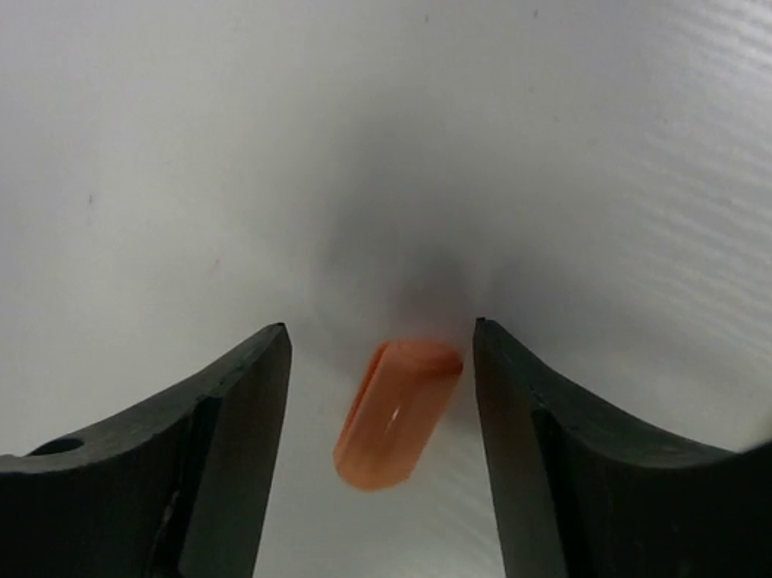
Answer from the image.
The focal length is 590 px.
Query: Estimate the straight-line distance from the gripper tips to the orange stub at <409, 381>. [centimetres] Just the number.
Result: 1.4
